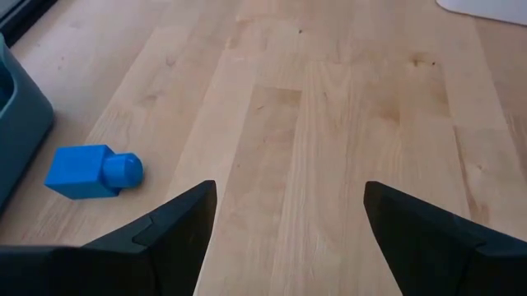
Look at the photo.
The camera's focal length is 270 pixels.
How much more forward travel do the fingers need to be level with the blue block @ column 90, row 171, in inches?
3.1 inches.
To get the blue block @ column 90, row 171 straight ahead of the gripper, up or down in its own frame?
Down.
